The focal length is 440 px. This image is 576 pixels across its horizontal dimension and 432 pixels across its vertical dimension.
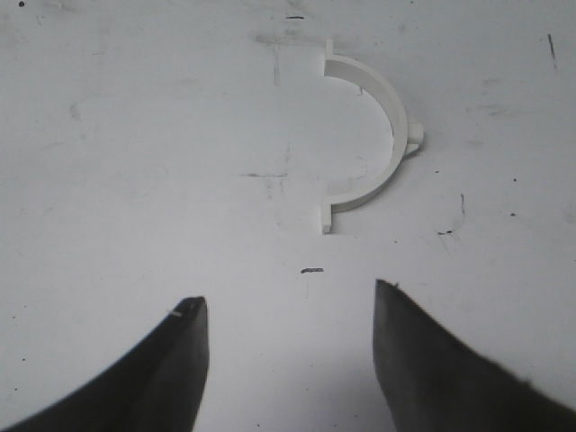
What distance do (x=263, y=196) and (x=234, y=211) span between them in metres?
0.024

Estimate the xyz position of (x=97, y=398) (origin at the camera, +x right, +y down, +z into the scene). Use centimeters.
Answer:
(-3.0, 3.0, 7.1)

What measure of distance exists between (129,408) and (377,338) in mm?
66

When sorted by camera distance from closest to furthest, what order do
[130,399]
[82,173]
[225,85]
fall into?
[130,399] → [82,173] → [225,85]

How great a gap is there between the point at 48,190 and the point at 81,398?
0.294 meters

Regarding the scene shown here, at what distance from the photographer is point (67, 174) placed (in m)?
0.330

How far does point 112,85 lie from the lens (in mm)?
355

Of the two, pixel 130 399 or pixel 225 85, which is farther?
pixel 225 85

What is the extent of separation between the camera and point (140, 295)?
30.1 cm

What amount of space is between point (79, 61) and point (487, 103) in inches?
12.85

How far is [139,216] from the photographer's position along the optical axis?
32.0 cm

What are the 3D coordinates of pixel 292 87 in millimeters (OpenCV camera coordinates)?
(6, -94, 355)

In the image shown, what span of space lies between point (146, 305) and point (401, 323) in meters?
0.241

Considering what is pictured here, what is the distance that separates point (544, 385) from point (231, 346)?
20.0cm

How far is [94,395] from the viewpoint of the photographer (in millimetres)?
72

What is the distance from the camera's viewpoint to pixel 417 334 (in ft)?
0.291

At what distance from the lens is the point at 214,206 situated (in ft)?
1.058

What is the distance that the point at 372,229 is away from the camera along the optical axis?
31.6cm

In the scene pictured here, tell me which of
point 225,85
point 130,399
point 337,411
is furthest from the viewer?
point 225,85

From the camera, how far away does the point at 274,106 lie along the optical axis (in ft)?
1.147

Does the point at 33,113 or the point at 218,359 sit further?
the point at 33,113

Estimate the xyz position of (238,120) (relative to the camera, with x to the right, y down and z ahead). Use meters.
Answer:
(-0.036, -0.067, 0.346)

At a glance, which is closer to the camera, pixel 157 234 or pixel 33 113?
pixel 157 234
